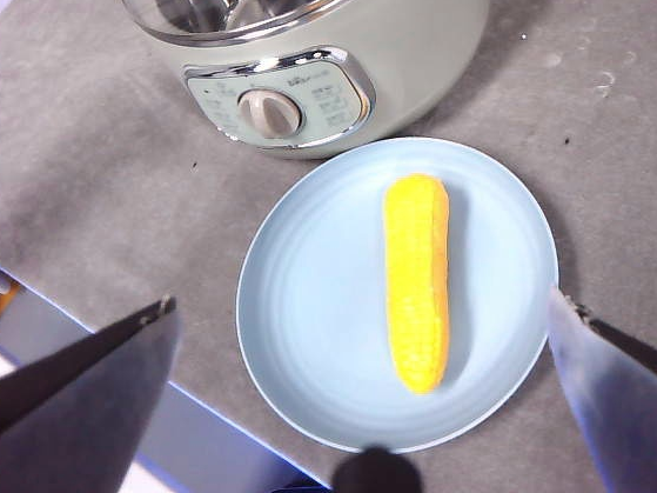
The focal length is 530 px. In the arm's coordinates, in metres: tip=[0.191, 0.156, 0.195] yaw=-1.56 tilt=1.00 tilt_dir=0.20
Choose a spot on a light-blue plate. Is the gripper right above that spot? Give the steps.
Light-blue plate: pixel (309, 311)
Spot straight below the gripper: (465, 449)
Offset right in the image ≈ -0.093 m
Offset up in the image ≈ 0.087 m
Image right, in the arm's axes = (cos(yaw), sin(yaw)) = (cos(-1.56), sin(-1.56)) = (0.011, -1.000)
Image up, in the arm's axes = (-sin(yaw), cos(yaw)) = (1.000, 0.011)
Move = offset right × image right + offset up × image up = -0.093 × (0.011, -1.000) + 0.087 × (1.000, 0.011) = (0.086, 0.094) m
Goal = tip + move = (0.191, 0.156) + (0.086, 0.094) = (0.277, 0.250) m
Distance to move = √(0.086² + 0.094²) = 0.127 m
Lined up (within 0.02 m)? 0.127 ≥ 0.02, so no
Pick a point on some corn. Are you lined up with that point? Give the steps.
Corn: pixel (417, 207)
Spot straight below the gripper: (465, 449)
Offset right in the image ≈ -0.010 m
Offset up in the image ≈ 0.127 m
Image right, in the arm's axes = (cos(yaw), sin(yaw)) = (cos(-1.56), sin(-1.56)) = (0.011, -1.000)
Image up, in the arm's axes = (-sin(yaw), cos(yaw)) = (1.000, 0.011)
Move = offset right × image right + offset up × image up = -0.010 × (0.011, -1.000) + 0.127 × (1.000, 0.011) = (0.127, 0.011) m
Goal = tip + move = (0.191, 0.156) + (0.127, 0.011) = (0.318, 0.167) m
Distance to move = √(0.127² + 0.011²) = 0.127 m
Lined up (within 0.02 m)? 0.127 ≥ 0.02, so no
